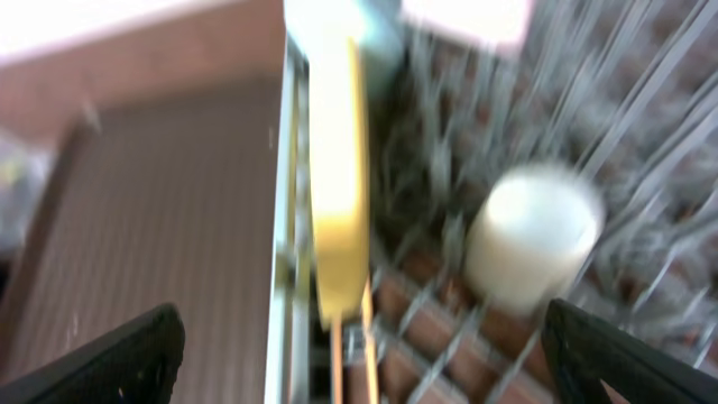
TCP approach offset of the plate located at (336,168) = 6 centimeters
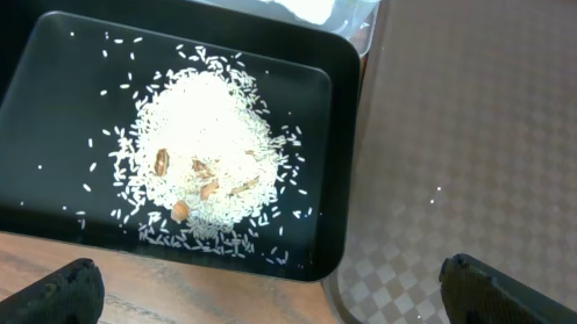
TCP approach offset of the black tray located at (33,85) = 21 centimeters
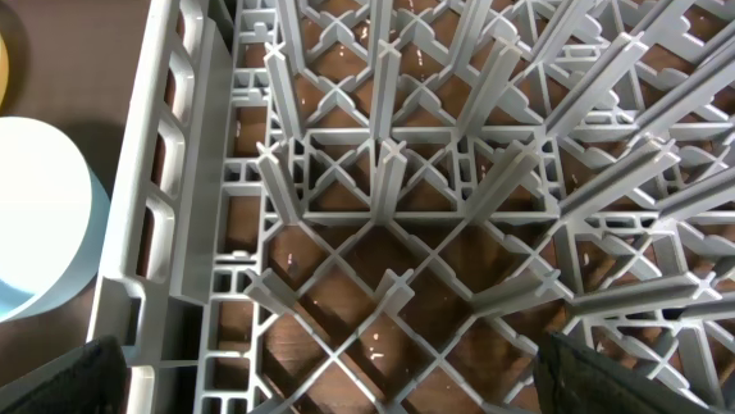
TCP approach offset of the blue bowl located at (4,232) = 17 centimeters
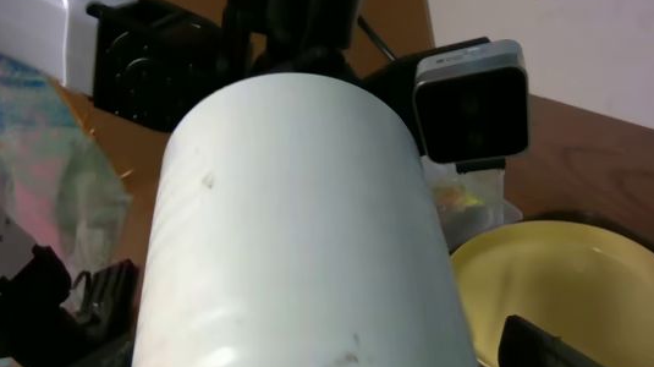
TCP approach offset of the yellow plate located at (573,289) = 22 centimeters
